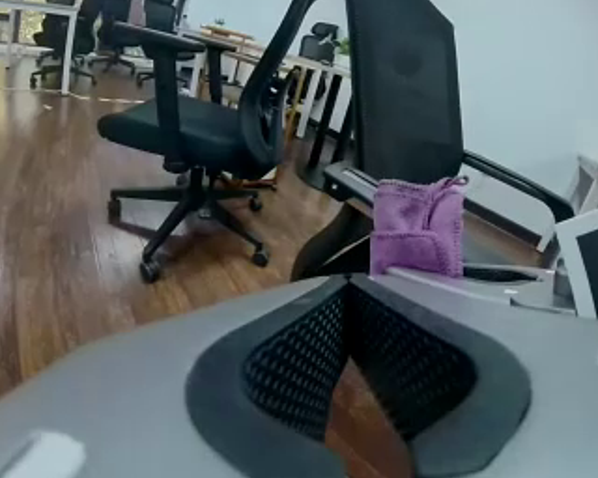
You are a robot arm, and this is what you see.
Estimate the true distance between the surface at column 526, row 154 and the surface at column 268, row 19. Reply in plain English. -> A straight line from the surface at column 526, row 154 to the surface at column 268, row 19 would be 367 cm long.
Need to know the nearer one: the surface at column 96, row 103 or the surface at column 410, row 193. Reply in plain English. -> Of the surface at column 96, row 103 and the surface at column 410, row 193, the shallower in depth is the surface at column 410, row 193.
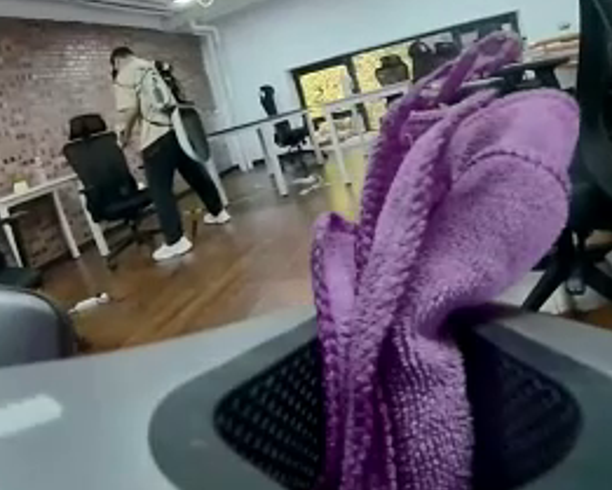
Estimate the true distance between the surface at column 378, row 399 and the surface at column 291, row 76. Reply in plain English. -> A straight line from the surface at column 378, row 399 to the surface at column 291, row 76 would be 534 cm long.
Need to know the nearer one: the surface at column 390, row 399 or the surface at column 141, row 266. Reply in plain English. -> Of the surface at column 390, row 399 and the surface at column 141, row 266, the shallower in depth is the surface at column 390, row 399.
